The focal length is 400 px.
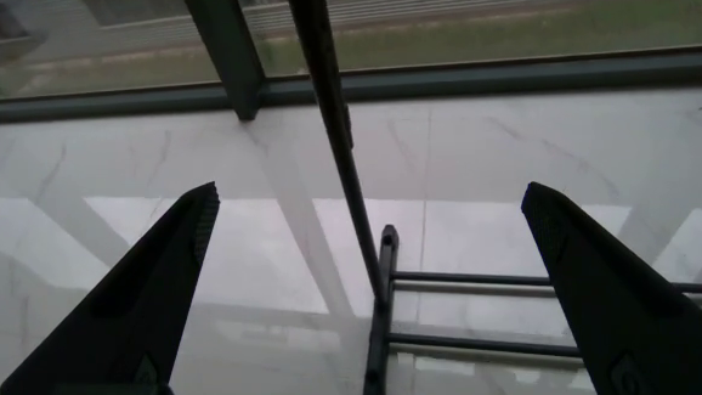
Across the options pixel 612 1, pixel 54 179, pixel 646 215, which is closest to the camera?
pixel 646 215

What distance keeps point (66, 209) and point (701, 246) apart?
167.9 centimetres

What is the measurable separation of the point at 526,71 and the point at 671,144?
41.7cm

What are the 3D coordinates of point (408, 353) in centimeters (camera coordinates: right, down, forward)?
(11.5, 31.1, 78.5)

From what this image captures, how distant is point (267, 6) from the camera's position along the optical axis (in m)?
1.249

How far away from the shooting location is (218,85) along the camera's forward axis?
4.753 feet

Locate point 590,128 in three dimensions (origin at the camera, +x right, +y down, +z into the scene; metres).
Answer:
(0.654, -0.188, 1.101)

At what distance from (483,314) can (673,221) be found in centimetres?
47.4

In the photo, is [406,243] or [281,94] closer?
[406,243]

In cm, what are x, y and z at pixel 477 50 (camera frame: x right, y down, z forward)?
(39.6, -45.9, 125.6)

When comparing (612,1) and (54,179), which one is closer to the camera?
(612,1)

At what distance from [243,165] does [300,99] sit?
1.066 feet

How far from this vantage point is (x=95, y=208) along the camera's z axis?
47.56 inches

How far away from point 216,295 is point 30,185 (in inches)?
36.42

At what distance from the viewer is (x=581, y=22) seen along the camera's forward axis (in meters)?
1.161

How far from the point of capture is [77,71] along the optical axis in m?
1.538

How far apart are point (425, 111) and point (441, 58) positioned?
0.187m

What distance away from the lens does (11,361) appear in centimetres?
89.3

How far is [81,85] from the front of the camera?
5.194 feet

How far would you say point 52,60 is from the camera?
1.519 meters

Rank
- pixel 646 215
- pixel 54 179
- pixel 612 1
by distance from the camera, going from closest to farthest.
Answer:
1. pixel 646 215
2. pixel 612 1
3. pixel 54 179

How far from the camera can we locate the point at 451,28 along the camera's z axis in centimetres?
122.4
